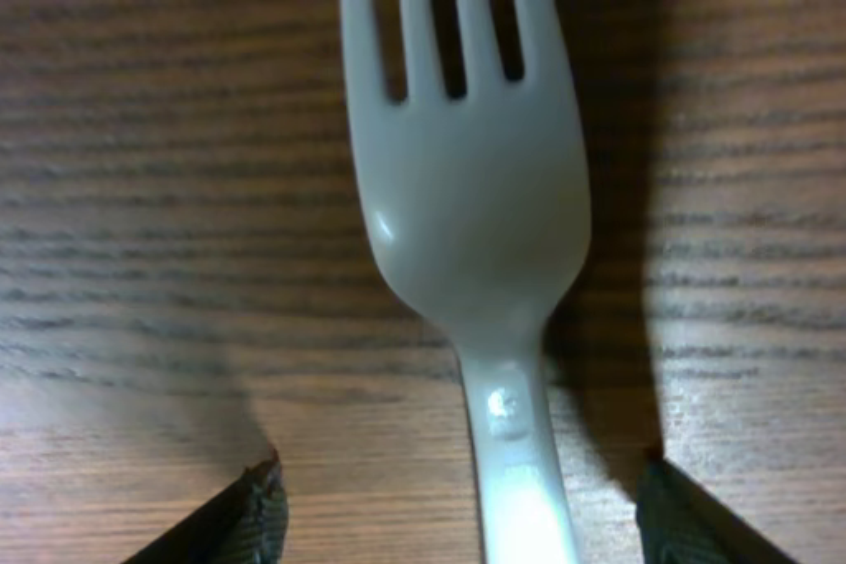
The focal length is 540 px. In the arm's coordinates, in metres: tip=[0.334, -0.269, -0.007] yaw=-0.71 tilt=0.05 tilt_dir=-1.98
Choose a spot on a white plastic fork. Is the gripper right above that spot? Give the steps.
White plastic fork: at (472, 164)
Where the gripper would land: (445, 480)
Offset right in the image ≈ 0.004 m
Offset up in the image ≈ 0.059 m
Image right, in the arm's axes = (cos(yaw), sin(yaw)) = (cos(-0.71), sin(-0.71)) = (0.758, -0.652)
Image up, in the arm's axes = (-sin(yaw), cos(yaw)) = (0.652, 0.758)
Move = offset right × image right + offset up × image up = 0.004 × (0.758, -0.652) + 0.059 × (0.652, 0.758) = (0.042, 0.042) m
New position = tip + move = (0.334, -0.269) + (0.042, 0.042) = (0.376, -0.227) m
Length of the move = √(0.042² + 0.042²) = 0.059 m
Lined up (within 0.02 m)? 0.059 ≥ 0.02, so no
